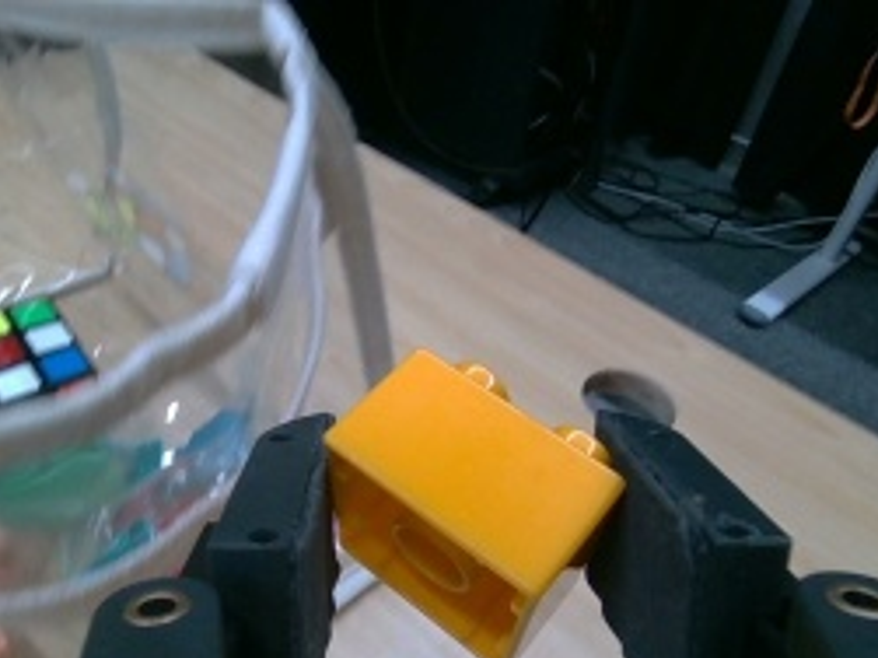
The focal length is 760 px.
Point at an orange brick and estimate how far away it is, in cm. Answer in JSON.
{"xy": [466, 502], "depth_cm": 8.3}
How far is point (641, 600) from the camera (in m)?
0.08
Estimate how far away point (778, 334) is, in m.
1.56
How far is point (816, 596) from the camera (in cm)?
6.5
